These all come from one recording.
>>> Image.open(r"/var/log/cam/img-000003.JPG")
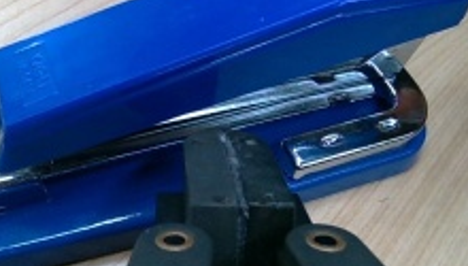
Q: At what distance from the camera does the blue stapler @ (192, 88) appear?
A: ~9.2 centimetres
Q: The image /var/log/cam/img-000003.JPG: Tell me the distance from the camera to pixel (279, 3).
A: ~9.5 centimetres
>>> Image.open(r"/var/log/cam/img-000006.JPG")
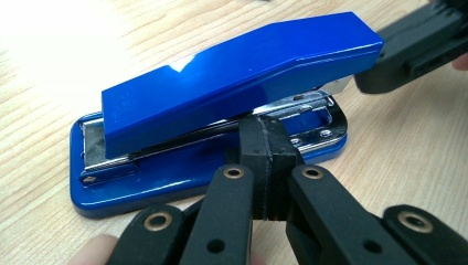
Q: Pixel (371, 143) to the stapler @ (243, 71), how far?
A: ~9.7 centimetres
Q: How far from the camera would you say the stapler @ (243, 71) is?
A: ~8.3 centimetres
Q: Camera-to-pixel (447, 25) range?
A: ~9.7 centimetres
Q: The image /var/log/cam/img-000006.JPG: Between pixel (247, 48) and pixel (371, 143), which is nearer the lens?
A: Pixel (247, 48)
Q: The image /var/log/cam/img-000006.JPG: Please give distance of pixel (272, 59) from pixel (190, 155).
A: ~5.4 centimetres
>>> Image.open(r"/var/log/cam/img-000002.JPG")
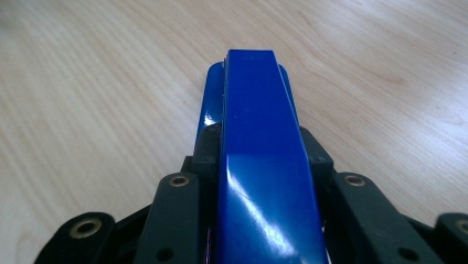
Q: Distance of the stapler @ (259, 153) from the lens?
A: ~7.5 centimetres
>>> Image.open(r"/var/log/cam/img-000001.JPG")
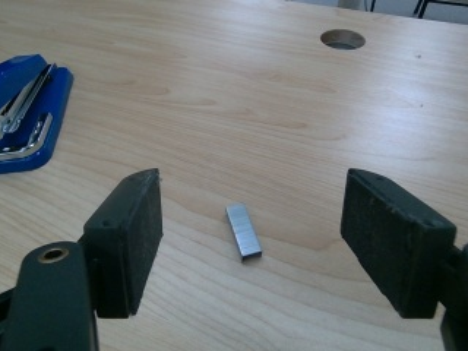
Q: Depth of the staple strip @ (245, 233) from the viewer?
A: ~19.3 centimetres
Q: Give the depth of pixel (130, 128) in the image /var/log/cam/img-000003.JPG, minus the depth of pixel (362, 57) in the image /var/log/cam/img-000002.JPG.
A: -8.2 centimetres
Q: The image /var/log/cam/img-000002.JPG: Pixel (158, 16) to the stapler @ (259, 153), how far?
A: ~16.0 centimetres
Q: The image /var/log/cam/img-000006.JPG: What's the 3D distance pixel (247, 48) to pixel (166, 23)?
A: ~11.8 centimetres
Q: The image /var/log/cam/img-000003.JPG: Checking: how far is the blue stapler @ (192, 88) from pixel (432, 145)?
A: ~8.8 centimetres
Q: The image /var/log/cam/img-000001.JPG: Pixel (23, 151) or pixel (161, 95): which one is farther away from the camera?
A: Pixel (161, 95)
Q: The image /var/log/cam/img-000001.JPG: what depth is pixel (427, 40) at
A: ~35.1 centimetres
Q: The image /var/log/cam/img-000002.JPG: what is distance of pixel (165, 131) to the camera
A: ~13.2 centimetres
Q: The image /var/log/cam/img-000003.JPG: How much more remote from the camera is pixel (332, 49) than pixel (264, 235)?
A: ~3.8 centimetres
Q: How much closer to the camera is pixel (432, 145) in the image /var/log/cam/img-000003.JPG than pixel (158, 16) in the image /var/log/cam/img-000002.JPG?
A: 3.8 centimetres
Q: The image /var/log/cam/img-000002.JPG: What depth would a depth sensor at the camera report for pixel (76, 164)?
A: ~11.9 centimetres
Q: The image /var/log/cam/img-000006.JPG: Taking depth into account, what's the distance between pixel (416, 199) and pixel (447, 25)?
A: ~8.1 centimetres
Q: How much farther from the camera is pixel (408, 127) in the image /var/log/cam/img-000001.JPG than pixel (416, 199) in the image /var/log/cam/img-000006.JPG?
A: 13.9 centimetres
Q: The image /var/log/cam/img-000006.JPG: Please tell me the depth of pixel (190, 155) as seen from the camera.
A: ~10.7 centimetres
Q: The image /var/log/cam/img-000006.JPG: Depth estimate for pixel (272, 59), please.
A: ~8.3 centimetres
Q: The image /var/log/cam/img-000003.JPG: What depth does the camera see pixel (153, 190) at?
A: ~10.7 centimetres
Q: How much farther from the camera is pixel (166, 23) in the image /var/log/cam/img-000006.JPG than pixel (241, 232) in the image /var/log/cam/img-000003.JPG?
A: 11.6 centimetres
